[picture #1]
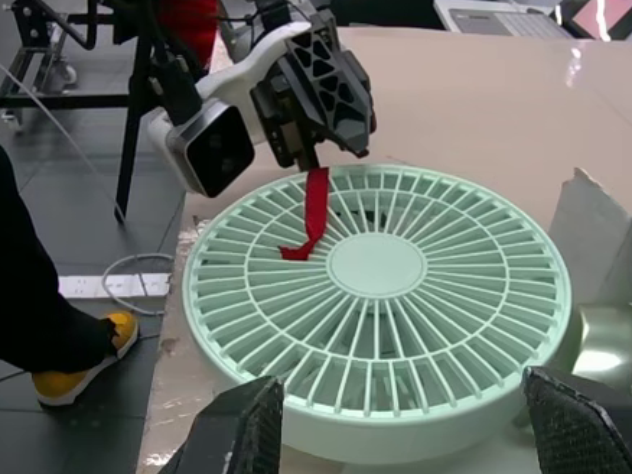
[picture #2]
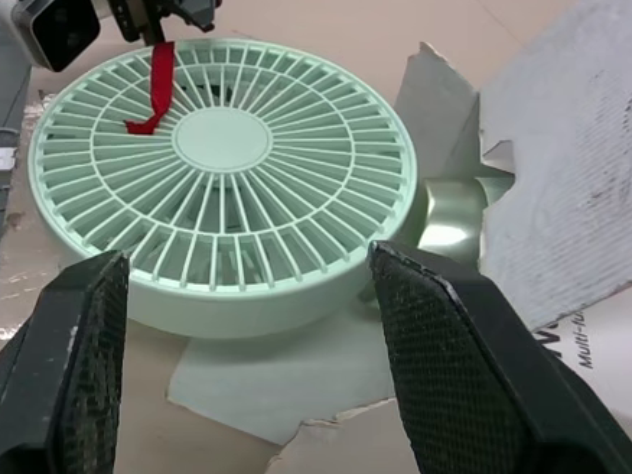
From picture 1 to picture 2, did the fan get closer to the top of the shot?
yes
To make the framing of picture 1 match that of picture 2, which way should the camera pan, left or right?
right
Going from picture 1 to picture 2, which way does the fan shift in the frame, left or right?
left
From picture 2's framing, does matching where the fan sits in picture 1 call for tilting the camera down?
no
